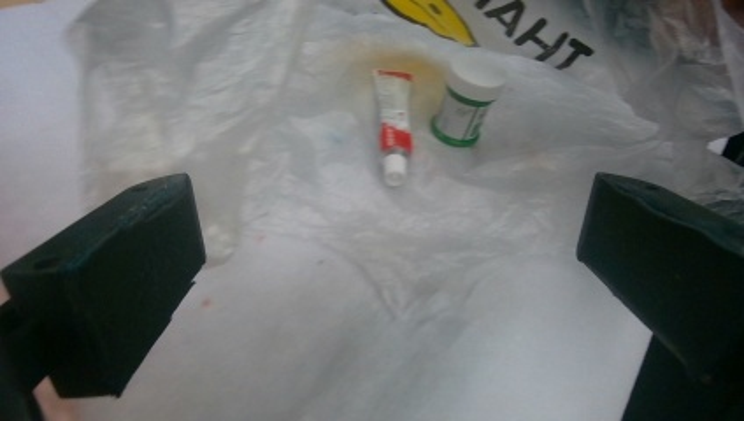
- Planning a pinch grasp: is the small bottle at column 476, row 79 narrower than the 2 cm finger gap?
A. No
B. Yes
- A
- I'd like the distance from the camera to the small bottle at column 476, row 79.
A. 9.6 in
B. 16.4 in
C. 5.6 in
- A
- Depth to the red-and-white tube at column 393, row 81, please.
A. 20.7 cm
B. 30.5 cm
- B
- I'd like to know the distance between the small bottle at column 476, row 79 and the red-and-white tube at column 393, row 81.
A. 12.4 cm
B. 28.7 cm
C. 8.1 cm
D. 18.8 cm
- C
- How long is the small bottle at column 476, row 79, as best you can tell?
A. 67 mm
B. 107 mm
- A
